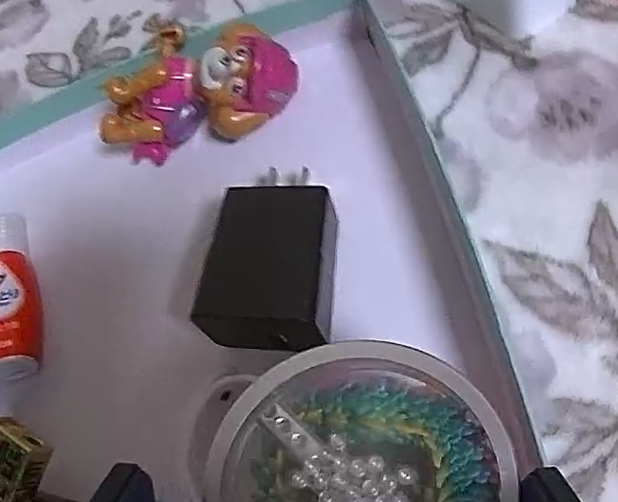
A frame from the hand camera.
What's the camera's distance to point (347, 30)? Roughly is fine. -> Roughly 256 mm from the viewpoint.
the depth at point (480, 241)? Roughly is fine. -> I'd estimate 206 mm.
Please tell me the depth of point (389, 167) as seen from the camera. Roughly is fine. -> Depth: 226 mm.
